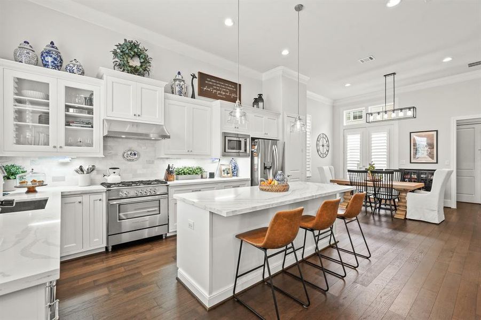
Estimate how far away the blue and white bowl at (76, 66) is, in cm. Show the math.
Edges: (64, 69), (84, 69)
True size ≈ 26.6 cm
Size in pixels = 84 − 64 = 20 px
Focal length ≈ 230 px
Depth = focal length × true size ÷ size in pixels = 230 × 26.6 ÷ 20 = 305.9 cm
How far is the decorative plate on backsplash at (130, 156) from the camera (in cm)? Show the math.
Edges: (121, 155), (140, 155)
True size ≈ 30.4 cm
Size in pixels = 140 − 121 = 19 px
Depth = focal length × true size ÷ size in pixels = 230 × 30.4 ÷ 19 = 368.0 cm
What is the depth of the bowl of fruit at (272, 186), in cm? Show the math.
Edges: (258, 185), (289, 185)
True size ≈ 37.1 cm
Size in pixels = 289 − 258 = 31 px
Depth = focal length × true size ÷ size in pixels = 230 × 37.1 ÷ 31 = 275.3 cm
